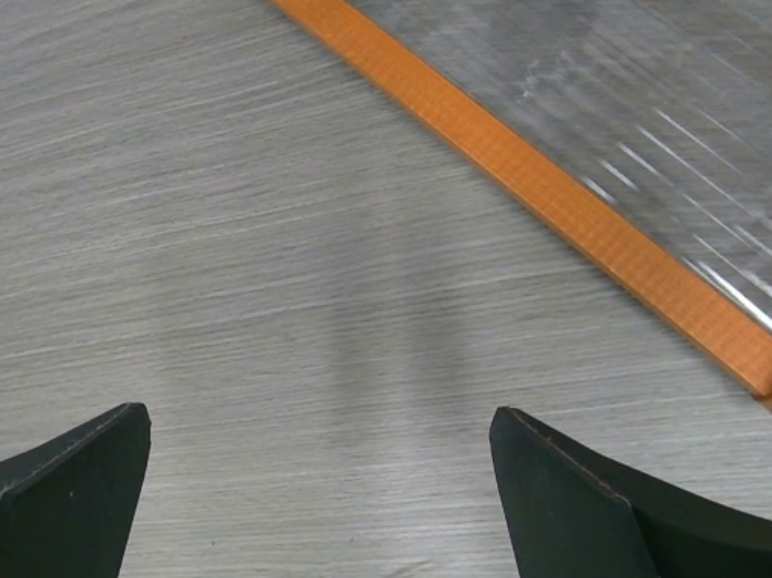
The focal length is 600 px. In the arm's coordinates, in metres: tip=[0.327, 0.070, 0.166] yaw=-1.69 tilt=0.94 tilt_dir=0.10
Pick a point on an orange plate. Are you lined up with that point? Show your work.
Orange plate: pixel (660, 282)
Where the gripper would land if it went straight down: (406, 396)
Gap right in the image ~ 0.107 m
Gap up in the image ~ 0.049 m
Image right, in the arm's axes = (cos(yaw), sin(yaw)) = (cos(-1.69), sin(-1.69)) = (-0.119, -0.993)
Image up, in the arm's axes = (-sin(yaw), cos(yaw)) = (0.993, -0.119)
Move = gap right * image right + gap up * image up = 0.107 * (-0.119, -0.993) + 0.049 * (0.993, -0.119) = (0.036, -0.112) m
Goal = tip + move = (0.327, 0.070) + (0.036, -0.112) = (0.363, -0.042) m
Distance to move = sqrt(0.036**2 + (-0.112)**2) = 0.118 m
Lined up (within 0.02 m)? 0.118 >= 0.02, so no
